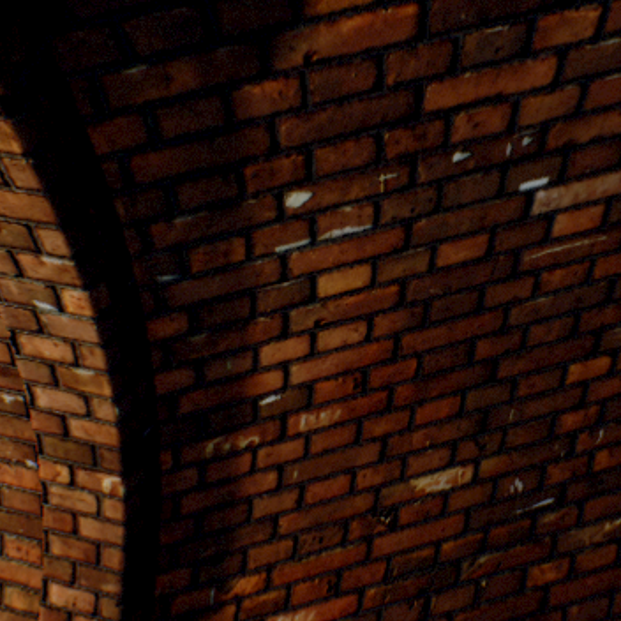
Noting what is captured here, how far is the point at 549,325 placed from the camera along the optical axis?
1712 mm

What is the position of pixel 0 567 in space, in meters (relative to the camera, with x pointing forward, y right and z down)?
(2.07, -1.01, 0.86)

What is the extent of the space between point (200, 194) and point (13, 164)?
15.3 inches

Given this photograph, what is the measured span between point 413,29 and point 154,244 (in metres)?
0.81

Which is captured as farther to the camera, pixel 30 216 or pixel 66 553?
pixel 66 553

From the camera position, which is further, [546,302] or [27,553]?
[27,553]

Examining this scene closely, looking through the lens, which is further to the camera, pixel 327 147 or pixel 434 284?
pixel 434 284

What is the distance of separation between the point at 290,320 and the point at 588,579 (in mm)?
1400

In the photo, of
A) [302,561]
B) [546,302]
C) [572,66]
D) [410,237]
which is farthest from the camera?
[302,561]

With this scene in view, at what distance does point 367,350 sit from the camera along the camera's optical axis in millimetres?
1726

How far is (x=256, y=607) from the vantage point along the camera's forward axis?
1.98m

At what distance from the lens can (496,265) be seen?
1.61 m

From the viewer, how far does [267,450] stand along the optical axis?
1859mm

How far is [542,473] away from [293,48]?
5.09 feet

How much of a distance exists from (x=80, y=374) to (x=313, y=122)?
88cm

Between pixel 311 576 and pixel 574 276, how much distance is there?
133 cm

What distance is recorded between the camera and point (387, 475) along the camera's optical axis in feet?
6.19

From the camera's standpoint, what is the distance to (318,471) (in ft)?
6.19

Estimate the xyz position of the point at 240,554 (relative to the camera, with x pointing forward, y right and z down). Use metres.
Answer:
(1.96, -0.22, 0.82)

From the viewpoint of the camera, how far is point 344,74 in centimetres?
125

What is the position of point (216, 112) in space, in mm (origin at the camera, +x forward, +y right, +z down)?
(1281, -198, -440)

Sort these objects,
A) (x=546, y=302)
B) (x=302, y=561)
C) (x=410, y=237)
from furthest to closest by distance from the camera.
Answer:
(x=302, y=561) > (x=546, y=302) > (x=410, y=237)

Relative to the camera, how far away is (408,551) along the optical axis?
1934mm
